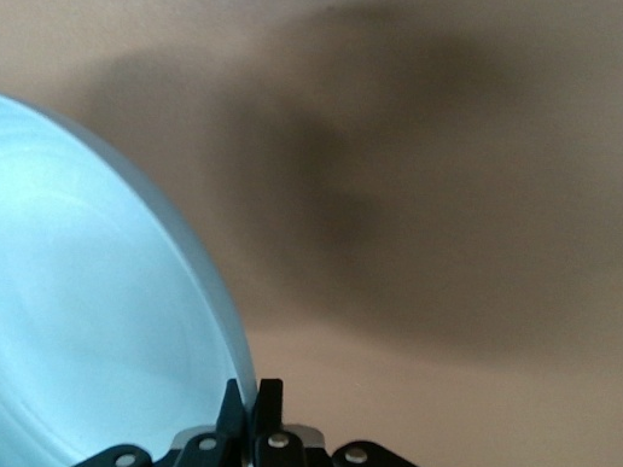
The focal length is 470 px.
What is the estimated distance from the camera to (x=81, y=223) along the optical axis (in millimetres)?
171

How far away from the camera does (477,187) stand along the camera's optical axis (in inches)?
8.72

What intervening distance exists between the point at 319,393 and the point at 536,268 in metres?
0.19

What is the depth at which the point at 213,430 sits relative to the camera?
125 mm

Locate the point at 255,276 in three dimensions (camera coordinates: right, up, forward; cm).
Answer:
(-3.9, -3.0, 31.9)

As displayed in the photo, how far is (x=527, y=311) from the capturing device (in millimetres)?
247

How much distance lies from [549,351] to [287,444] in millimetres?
191

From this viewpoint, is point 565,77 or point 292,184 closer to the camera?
point 565,77

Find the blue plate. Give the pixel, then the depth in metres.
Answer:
(44,303), 0.197 metres

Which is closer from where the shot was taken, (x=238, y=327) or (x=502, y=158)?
(x=238, y=327)

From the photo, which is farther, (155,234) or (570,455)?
(570,455)

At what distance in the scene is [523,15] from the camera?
0.18m

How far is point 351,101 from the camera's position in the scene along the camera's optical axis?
0.22 metres

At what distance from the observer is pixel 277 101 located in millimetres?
241

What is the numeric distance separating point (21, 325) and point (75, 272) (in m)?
0.05

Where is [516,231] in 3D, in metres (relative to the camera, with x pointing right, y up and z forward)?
(0.097, 0.001, 0.226)

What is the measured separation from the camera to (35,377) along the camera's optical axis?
0.21 m

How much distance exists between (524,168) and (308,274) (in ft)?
0.46
